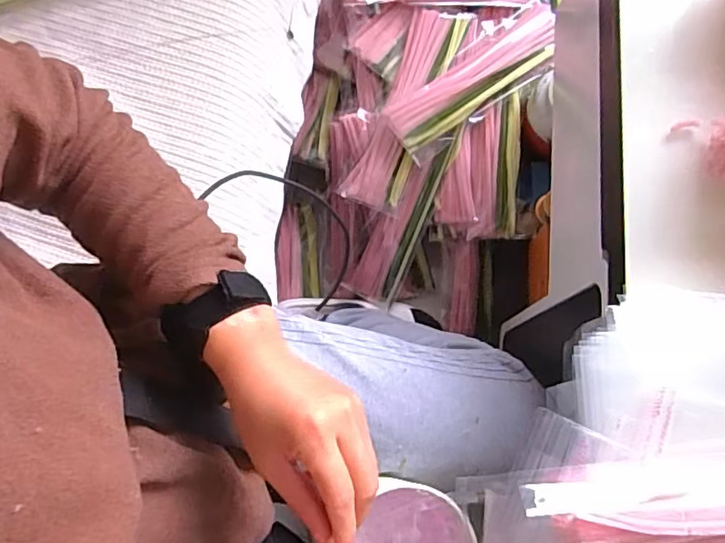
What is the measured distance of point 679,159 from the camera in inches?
15.75

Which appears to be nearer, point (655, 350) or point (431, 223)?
point (655, 350)

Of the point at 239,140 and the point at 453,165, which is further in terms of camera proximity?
the point at 453,165

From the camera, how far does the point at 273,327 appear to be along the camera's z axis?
35.2 cm

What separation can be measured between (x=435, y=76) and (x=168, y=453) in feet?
2.07

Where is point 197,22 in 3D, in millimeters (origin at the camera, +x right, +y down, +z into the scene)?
(-188, -284, 613)

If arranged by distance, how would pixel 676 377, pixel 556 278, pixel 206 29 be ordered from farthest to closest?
pixel 556 278 > pixel 206 29 > pixel 676 377

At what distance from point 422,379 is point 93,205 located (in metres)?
0.29

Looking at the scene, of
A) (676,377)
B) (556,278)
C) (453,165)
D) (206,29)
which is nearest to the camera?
(676,377)

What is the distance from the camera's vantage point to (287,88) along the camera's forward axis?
0.68 metres

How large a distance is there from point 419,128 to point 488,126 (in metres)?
0.11

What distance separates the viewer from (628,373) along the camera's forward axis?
0.35 meters

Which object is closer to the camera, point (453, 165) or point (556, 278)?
point (556, 278)

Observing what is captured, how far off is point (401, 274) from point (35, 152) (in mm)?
605

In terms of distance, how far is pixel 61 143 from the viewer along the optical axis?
1.030ft

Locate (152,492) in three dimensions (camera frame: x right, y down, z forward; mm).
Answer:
(-124, 131, 333)

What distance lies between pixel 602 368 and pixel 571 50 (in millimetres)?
628

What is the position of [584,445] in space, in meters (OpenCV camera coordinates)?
(0.136, 0.106, 0.344)

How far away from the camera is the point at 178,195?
0.35 meters

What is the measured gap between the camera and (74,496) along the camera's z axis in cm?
23.5

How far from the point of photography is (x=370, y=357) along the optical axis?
0.49 metres

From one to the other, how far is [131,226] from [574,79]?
70.4 centimetres

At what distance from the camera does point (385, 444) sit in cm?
45.9
